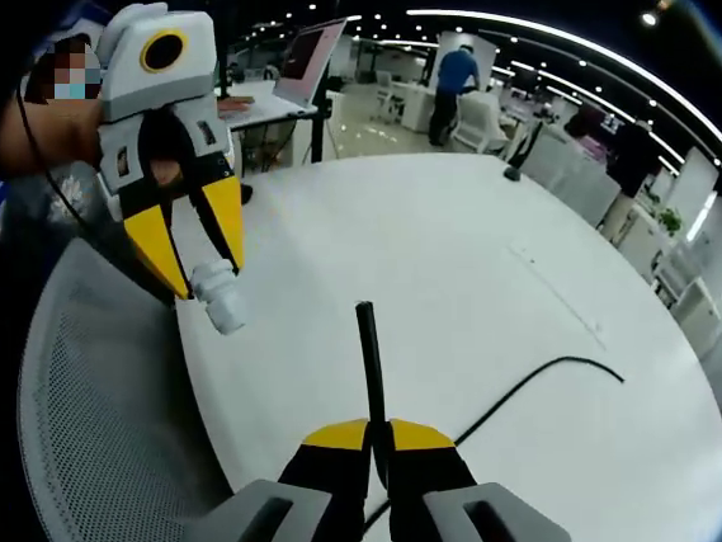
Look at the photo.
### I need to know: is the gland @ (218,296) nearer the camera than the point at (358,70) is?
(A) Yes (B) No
A

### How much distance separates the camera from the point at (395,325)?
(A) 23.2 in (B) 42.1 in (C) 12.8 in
C

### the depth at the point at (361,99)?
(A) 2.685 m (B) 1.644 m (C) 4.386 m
C

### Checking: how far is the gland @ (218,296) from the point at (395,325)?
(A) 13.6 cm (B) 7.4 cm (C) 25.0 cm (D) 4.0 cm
C

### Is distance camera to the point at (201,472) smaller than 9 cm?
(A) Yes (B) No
B

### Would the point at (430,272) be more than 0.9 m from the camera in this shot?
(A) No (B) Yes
A

